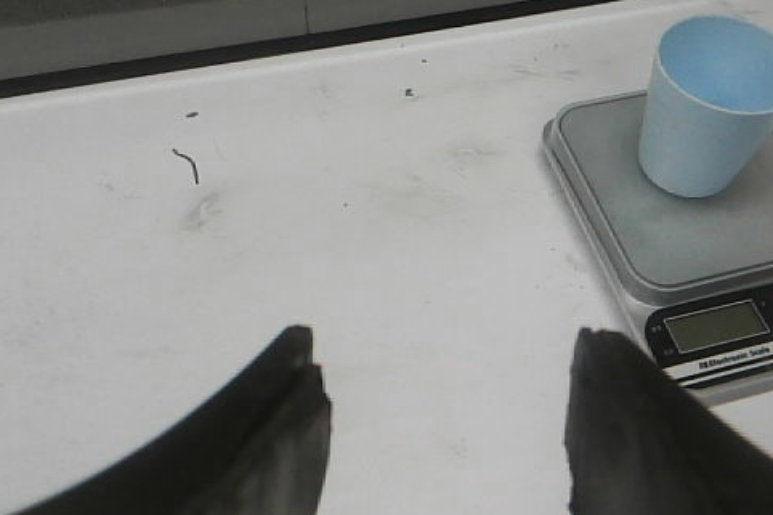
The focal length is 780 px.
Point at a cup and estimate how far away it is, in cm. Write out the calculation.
Position in the image: (725, 77)
Edges: (649, 177), (758, 26)
Span in pixels = sqrt((758 - 649)^2 + (177 - 26)^2) = 186 px
Real span: about 9.9 cm
Distance from the camera = focal length * real span / span in pixels = 780 * 9.9 / 186 = 41.5 cm
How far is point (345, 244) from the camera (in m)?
0.469
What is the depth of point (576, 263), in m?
0.471
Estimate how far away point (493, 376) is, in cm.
42.1
